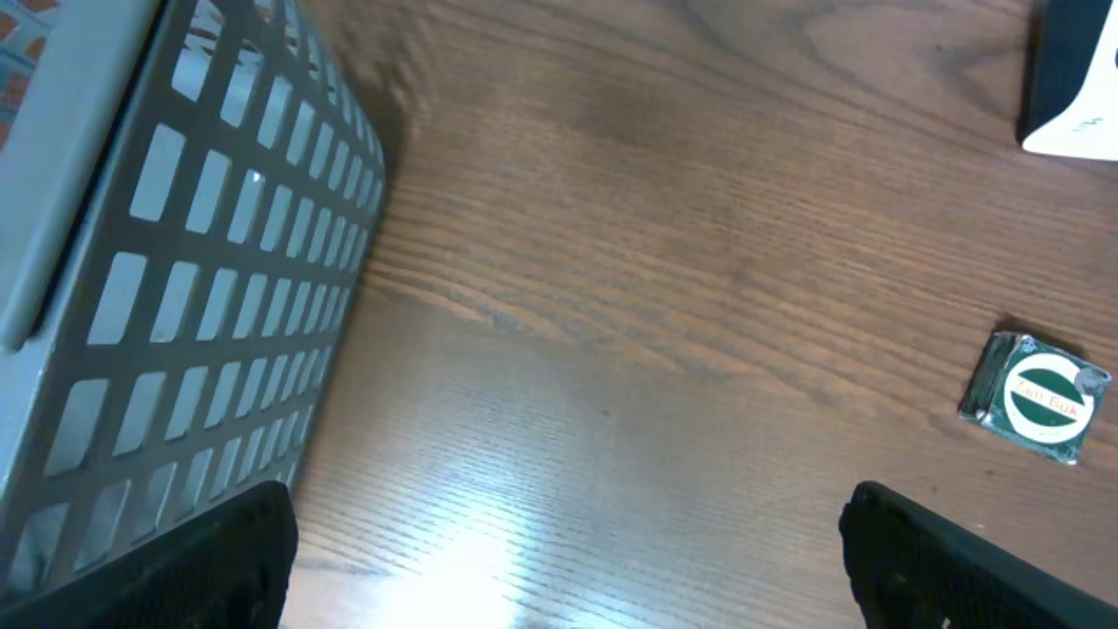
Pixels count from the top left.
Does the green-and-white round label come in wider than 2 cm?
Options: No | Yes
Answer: Yes
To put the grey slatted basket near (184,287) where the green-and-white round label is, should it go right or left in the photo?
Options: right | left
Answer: right
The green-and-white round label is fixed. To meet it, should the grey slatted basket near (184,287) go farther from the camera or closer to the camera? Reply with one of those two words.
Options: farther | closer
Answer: farther
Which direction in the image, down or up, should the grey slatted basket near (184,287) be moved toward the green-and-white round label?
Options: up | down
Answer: down
